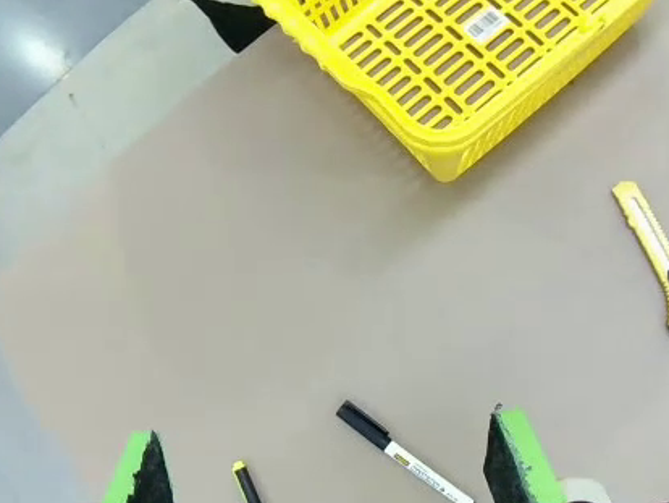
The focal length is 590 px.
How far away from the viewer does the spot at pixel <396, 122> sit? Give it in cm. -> 31.5
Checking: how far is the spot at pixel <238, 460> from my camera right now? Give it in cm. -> 48.2
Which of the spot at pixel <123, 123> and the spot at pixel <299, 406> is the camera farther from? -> spot at pixel <123, 123>
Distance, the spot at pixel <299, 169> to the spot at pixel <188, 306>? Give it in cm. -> 16.1
